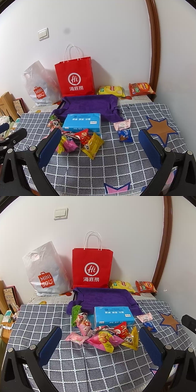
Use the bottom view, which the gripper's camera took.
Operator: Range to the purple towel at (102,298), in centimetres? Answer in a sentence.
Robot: The purple towel at (102,298) lies at roughly 54 centimetres from the camera.
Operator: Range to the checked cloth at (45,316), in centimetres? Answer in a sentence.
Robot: Along the camera's viewing axis, the checked cloth at (45,316) is 38 centimetres out.
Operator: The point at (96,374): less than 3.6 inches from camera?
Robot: no
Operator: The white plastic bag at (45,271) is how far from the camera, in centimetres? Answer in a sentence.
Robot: The white plastic bag at (45,271) is at a depth of 44 centimetres.
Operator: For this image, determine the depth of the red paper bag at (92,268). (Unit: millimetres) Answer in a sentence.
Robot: The red paper bag at (92,268) sits 531 millimetres from the camera.
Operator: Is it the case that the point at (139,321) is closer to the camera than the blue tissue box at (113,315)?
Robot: no
